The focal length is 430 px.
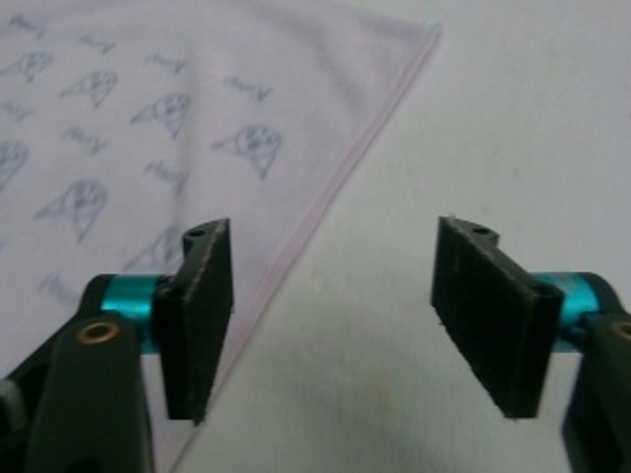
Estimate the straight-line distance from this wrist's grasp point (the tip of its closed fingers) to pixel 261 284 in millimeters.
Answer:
40

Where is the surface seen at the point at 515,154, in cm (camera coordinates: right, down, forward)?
(7.6, -3.1, 16.8)

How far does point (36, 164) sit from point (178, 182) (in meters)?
0.073

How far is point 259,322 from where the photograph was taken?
0.138m

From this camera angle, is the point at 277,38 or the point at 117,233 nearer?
the point at 117,233

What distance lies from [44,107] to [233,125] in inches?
4.19

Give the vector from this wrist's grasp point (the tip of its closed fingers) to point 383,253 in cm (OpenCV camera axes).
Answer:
(2.1, -0.1, 3.6)

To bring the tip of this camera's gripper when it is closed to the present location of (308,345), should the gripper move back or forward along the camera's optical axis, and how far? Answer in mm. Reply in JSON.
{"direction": "forward", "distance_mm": 20}

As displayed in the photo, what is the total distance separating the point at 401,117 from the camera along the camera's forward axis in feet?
0.603

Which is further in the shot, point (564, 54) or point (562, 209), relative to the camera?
point (564, 54)

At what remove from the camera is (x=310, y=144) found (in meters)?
0.179

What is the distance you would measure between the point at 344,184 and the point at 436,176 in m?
0.035

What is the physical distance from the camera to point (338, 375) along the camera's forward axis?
0.419 feet

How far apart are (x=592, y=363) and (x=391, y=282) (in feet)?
0.256

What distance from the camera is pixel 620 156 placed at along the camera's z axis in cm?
16.3

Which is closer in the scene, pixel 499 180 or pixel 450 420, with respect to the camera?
pixel 450 420

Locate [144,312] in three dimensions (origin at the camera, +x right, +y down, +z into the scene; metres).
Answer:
(-0.030, 0.013, 0.074)

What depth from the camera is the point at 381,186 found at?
0.165 metres

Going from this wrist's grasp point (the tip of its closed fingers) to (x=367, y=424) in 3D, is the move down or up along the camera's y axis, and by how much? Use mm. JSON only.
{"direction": "down", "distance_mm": 46}

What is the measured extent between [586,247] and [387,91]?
10.1 centimetres

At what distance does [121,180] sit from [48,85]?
0.094 meters

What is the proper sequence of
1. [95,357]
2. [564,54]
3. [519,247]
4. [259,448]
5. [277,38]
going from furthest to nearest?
1. [277,38]
2. [564,54]
3. [519,247]
4. [259,448]
5. [95,357]

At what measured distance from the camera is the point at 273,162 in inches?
6.91

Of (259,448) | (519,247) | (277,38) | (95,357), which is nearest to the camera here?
(95,357)

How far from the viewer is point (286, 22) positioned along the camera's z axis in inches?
9.10

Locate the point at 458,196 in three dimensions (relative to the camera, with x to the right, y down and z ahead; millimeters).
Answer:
(52, -15, 159)

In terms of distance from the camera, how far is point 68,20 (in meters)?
0.258
